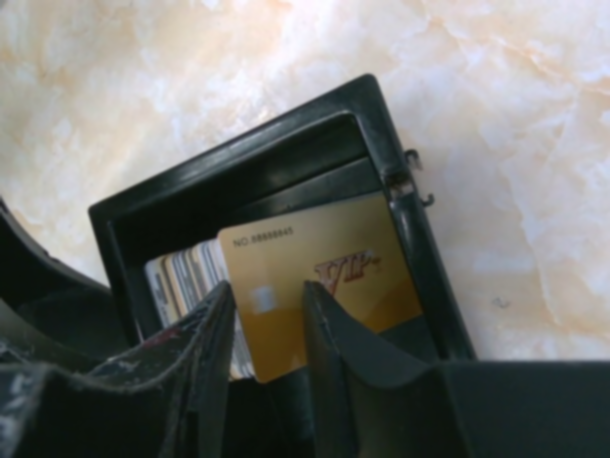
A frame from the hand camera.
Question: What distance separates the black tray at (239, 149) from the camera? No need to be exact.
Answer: 14 centimetres

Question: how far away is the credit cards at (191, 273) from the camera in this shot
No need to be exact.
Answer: 15 centimetres

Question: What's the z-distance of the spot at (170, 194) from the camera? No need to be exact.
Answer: 15 centimetres

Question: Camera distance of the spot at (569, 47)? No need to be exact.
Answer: 18 centimetres

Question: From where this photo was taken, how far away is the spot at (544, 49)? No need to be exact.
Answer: 18 centimetres

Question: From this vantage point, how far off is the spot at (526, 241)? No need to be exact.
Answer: 18 centimetres

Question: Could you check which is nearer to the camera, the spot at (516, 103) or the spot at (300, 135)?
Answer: The spot at (300, 135)

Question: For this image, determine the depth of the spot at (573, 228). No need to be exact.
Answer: 18 centimetres

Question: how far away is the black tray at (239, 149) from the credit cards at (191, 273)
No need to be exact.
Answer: 5 centimetres

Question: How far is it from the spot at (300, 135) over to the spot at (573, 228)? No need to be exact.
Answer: 13 centimetres

